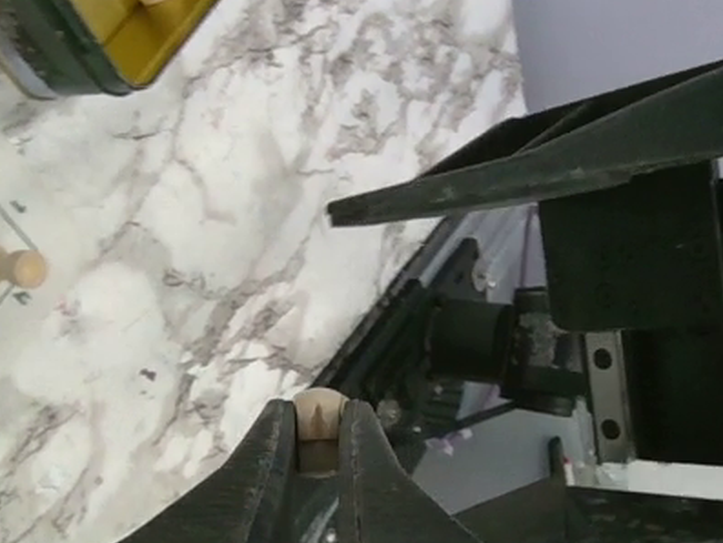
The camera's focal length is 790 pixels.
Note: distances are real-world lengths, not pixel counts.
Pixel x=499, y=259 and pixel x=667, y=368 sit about fifty-four centimetres from each other.
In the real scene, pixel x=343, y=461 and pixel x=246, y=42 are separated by thirty-five centimetres, point to point.
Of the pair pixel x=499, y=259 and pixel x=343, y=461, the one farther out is pixel x=499, y=259.
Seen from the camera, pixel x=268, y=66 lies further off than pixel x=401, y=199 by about twenty-eight centimetres.
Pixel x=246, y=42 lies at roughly forty-two centimetres from the camera.
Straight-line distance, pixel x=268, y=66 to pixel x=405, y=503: thirty-eight centimetres.
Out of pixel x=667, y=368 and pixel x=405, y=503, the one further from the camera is pixel x=667, y=368.
